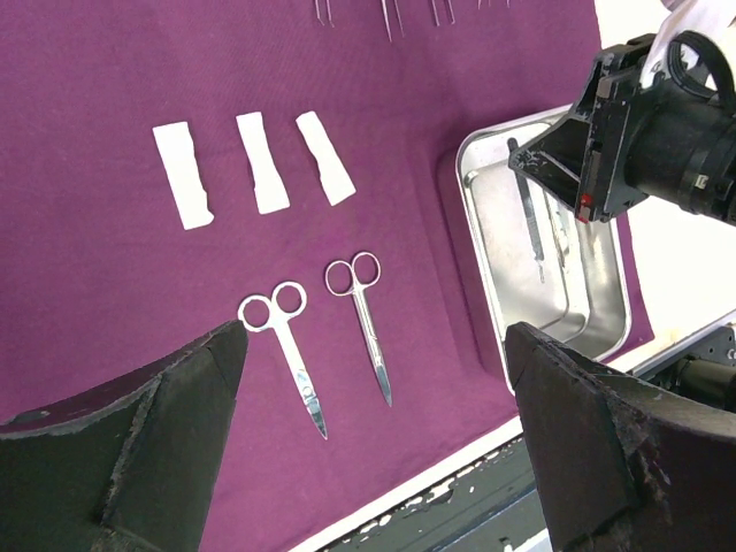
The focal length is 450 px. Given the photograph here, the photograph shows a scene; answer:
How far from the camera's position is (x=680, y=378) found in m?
0.534

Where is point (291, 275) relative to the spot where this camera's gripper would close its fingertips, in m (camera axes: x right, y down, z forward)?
(-0.065, -0.020, 0.200)

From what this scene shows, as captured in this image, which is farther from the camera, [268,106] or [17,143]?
[268,106]

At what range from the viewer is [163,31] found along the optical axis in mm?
296

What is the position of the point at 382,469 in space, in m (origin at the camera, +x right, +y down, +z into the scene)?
(0.008, 0.172, 0.400)

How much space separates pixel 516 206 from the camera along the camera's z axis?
1.397 feet

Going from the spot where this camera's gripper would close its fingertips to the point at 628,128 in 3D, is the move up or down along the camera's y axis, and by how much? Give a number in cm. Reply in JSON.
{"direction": "up", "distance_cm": 9.9}

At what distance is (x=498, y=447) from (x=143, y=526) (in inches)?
16.78

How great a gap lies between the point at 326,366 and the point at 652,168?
0.868 feet

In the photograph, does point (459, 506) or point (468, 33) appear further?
point (459, 506)

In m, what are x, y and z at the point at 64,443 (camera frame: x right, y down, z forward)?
(-0.045, 0.024, 0.064)

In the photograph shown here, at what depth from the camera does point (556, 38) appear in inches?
16.62

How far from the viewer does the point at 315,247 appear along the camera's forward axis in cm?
35.4

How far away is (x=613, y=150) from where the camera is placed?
0.814 ft

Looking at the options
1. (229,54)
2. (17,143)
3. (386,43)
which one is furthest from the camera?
(386,43)

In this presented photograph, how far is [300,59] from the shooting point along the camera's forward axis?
333mm

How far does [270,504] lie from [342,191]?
10.20 inches

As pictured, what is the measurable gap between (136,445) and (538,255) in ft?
1.374

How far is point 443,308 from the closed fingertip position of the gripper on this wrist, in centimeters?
26.5

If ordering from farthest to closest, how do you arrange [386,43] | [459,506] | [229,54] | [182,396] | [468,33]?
[459,506] > [468,33] > [386,43] > [229,54] > [182,396]

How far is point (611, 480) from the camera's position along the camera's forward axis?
83mm

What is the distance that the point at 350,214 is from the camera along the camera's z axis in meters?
0.362

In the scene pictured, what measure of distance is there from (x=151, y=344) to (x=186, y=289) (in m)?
0.045

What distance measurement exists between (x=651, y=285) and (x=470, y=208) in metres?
0.303

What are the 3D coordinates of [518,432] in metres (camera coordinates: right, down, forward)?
(0.149, 0.162, 0.464)

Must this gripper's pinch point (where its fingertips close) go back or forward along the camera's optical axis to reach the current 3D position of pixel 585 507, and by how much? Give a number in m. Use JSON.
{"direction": "back", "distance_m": 0.056}

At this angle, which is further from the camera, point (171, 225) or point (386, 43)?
point (386, 43)
